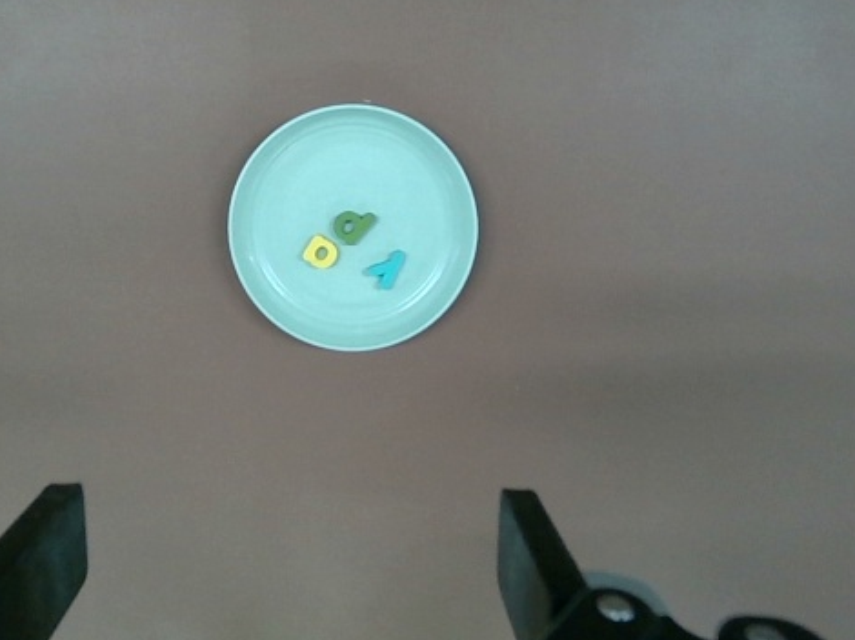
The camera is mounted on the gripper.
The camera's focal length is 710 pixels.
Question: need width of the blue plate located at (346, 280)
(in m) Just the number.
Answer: 0.198

